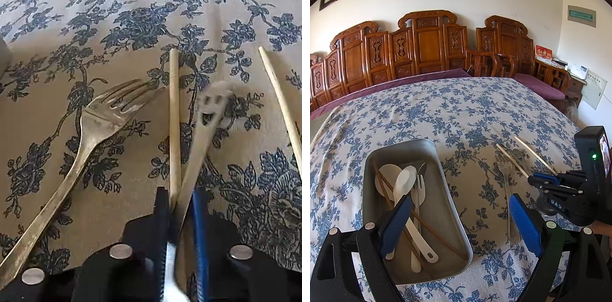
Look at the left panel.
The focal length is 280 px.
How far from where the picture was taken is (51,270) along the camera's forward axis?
0.124 m

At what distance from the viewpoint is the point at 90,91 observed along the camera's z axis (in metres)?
0.180

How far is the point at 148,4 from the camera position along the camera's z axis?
8.98 inches

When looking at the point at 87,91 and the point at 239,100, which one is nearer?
the point at 239,100

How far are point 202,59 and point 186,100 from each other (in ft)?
0.124

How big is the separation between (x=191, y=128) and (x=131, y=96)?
0.040 meters

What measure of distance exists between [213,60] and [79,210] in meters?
0.126

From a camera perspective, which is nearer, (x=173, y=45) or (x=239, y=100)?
(x=239, y=100)

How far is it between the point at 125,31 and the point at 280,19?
128 mm

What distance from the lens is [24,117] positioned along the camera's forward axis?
0.177 m

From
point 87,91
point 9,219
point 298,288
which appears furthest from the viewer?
point 87,91

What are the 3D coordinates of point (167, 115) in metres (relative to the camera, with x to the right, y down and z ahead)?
(0.009, -0.020, 0.162)

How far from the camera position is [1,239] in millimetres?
135

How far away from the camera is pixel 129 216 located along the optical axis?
13.4cm

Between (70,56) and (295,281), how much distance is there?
201mm

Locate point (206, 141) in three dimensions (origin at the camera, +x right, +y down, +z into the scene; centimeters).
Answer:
(2.9, -0.5, 14.9)

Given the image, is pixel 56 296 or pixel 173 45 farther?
pixel 173 45

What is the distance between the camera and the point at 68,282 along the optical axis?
73mm

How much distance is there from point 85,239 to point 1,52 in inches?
6.51

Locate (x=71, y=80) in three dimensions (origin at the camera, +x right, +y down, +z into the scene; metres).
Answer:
(-0.056, -0.048, 0.188)

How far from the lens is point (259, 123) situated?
150 mm

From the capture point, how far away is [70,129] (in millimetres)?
166

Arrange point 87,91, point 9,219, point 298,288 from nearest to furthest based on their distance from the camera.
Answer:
1. point 298,288
2. point 9,219
3. point 87,91
